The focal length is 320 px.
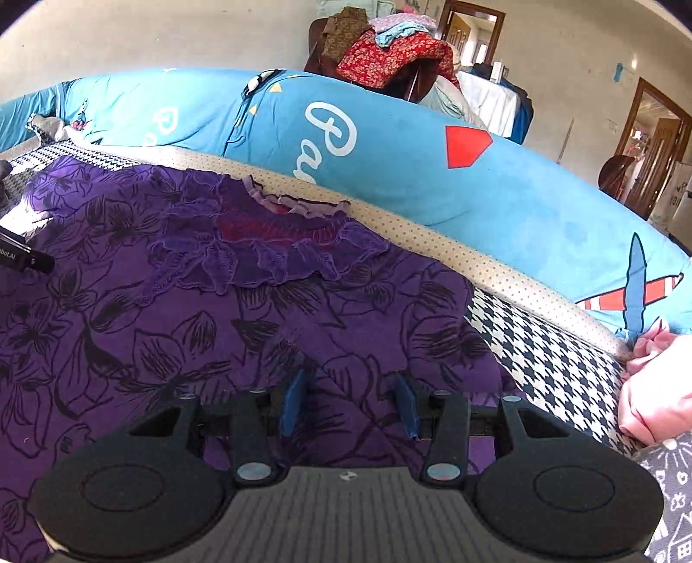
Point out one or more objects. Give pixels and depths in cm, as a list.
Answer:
- blue quilt [432, 173]: 35.5 cm
- houndstooth sheet [549, 359]: 27.7 cm

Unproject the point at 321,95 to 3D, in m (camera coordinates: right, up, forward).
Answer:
(-0.035, 0.274, 0.367)

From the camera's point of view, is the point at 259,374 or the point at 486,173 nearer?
the point at 259,374

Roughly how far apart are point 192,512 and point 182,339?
197 millimetres

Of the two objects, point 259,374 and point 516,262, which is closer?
point 259,374

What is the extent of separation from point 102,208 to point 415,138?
0.385 m

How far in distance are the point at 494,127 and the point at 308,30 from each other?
102.6 cm

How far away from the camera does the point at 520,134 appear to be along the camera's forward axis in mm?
1504

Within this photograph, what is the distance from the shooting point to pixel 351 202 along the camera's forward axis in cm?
37.3

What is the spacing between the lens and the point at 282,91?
1.238ft

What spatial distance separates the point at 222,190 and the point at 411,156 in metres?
0.234

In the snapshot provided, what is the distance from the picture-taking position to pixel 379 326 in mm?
227

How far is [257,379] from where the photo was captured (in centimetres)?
20.2

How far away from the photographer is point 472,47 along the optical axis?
2752 millimetres

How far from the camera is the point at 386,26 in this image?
3.016 feet

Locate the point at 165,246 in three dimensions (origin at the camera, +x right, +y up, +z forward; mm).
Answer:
(-170, 51, 266)

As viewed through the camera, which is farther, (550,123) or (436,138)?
(550,123)

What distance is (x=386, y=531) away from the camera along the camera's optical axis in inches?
1.64
